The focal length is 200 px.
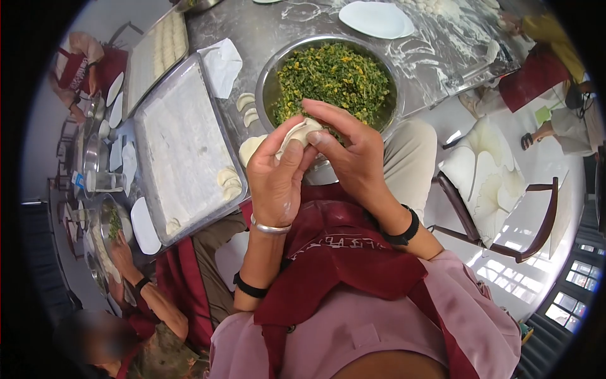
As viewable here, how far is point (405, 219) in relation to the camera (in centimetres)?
24.4

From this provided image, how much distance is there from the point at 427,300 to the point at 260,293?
232mm

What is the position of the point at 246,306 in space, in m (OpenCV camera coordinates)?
(-0.111, 0.184, 0.255)

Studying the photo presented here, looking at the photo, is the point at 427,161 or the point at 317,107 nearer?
the point at 317,107

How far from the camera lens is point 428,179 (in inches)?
16.20

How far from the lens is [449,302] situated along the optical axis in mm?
149

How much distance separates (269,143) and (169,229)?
0.45m

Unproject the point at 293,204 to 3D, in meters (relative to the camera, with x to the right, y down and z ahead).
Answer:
(-0.030, 0.019, 0.252)

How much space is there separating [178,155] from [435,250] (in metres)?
0.64

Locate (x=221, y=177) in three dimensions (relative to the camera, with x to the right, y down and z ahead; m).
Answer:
(-0.216, -0.027, 0.407)

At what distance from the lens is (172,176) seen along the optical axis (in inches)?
17.42

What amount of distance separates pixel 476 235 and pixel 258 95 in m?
0.87

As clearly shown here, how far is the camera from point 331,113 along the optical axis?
0.20m

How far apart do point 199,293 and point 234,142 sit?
1.652 feet

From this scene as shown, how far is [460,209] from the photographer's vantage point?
55.8 centimetres

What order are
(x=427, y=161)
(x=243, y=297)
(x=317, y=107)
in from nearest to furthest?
(x=317, y=107), (x=243, y=297), (x=427, y=161)

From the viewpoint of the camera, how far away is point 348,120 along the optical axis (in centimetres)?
19.7

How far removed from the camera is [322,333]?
15.5 centimetres

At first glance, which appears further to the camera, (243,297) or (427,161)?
(427,161)

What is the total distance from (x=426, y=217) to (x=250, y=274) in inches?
40.36

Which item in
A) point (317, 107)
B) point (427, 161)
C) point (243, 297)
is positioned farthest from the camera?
point (427, 161)

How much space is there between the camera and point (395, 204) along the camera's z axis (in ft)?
0.79
